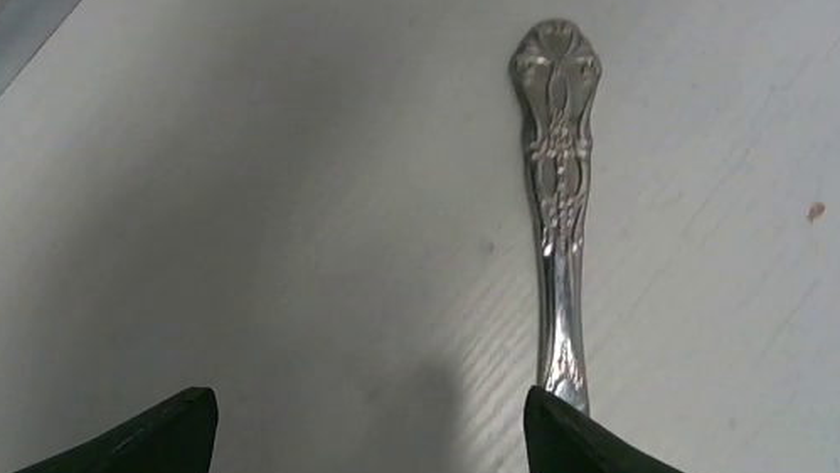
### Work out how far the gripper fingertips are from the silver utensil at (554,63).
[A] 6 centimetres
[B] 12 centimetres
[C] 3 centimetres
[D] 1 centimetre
B

